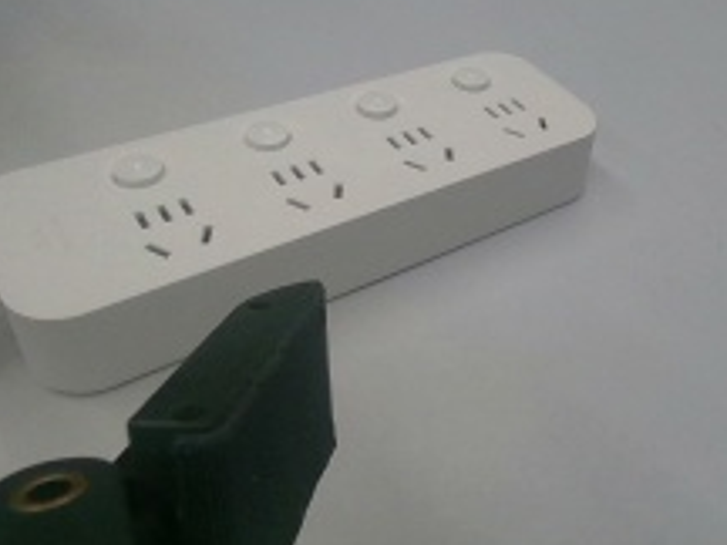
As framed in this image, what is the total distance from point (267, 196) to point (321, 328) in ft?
0.449

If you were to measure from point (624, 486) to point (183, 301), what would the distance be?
13.2 centimetres

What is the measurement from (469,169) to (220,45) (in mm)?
171

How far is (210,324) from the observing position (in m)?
0.218

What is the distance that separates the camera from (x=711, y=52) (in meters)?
0.376

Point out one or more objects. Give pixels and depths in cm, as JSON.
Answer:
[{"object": "power strip", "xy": [291, 196], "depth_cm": 23.0}]

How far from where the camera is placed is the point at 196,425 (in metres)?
0.071

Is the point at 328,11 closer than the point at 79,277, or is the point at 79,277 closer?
the point at 79,277

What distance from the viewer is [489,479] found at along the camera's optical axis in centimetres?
19.6

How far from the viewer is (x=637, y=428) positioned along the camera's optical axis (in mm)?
206

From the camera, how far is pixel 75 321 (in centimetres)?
19.6

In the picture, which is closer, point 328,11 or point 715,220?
point 715,220

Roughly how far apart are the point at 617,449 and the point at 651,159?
152 millimetres

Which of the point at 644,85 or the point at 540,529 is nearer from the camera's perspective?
the point at 540,529

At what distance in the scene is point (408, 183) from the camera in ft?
0.774

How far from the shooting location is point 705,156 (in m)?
0.308

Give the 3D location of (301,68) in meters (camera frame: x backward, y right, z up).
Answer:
(-0.348, -0.027, 0.094)

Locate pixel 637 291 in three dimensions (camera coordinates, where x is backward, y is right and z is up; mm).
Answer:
(-247, 97, -7)
